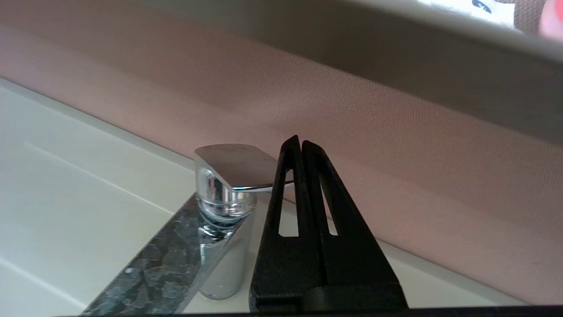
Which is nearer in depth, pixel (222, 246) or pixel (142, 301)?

Pixel (142, 301) sits closer.

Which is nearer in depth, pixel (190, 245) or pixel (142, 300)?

Pixel (142, 300) sits closer.

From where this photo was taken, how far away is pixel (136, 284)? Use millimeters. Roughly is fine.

It's roughly 135 millimetres from the lens.

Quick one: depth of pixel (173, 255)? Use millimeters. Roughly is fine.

It's 150 millimetres away.

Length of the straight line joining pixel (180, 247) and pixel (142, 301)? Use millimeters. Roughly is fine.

My estimate is 31 millimetres.

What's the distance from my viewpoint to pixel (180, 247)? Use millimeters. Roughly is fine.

That's 154 millimetres.

